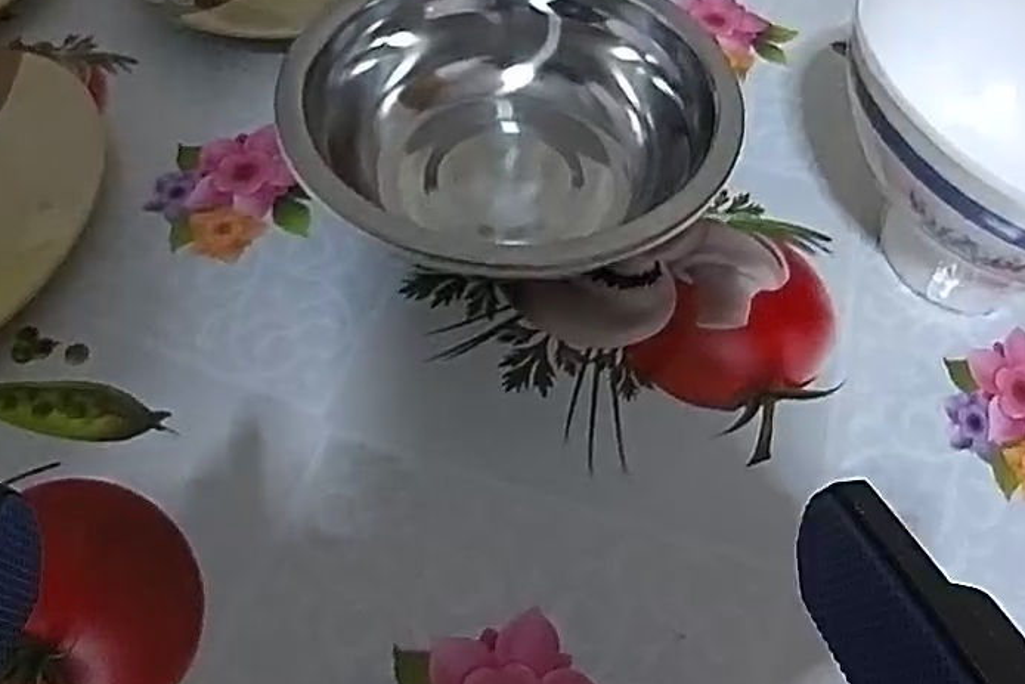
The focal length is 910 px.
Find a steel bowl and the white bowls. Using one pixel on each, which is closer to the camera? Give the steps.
Steel bowl: pixel (511, 118), depth ≈ 29.2 cm
White bowls: pixel (1021, 126), depth ≈ 23.5 cm
Comparison: 23.5 < 29.2
Closer: white bowls
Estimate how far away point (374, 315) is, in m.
0.25
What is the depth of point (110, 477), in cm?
21.5
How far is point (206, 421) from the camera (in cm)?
22.6
